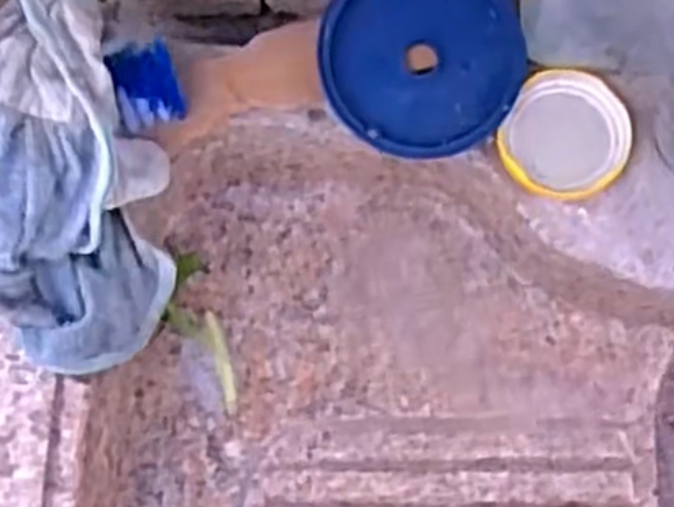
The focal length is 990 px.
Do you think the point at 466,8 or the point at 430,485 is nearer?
the point at 466,8

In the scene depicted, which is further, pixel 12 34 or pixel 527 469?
pixel 527 469

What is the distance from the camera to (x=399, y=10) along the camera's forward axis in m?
0.44

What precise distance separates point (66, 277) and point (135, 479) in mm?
113

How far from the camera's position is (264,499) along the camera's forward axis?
0.48m

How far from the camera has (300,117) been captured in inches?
18.10

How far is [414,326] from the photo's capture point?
51.0 centimetres

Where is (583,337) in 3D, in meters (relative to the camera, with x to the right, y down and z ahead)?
(0.128, 0.043, 0.503)

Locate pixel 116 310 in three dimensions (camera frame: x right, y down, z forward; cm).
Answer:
(-9.5, 2.5, 43.8)

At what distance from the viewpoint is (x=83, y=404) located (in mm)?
432

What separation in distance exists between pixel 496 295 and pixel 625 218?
101 mm

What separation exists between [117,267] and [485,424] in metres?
0.20

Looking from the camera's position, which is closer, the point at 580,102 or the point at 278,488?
the point at 580,102

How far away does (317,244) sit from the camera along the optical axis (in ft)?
1.71

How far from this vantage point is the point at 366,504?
0.48 metres

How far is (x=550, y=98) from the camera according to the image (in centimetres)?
44.3

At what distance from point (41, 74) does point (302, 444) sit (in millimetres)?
213

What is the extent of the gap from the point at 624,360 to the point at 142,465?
0.25 metres

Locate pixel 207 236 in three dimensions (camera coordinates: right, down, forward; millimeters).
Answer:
(-66, -9, 518)

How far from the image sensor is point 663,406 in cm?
59.7

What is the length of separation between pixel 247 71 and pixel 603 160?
0.17 meters
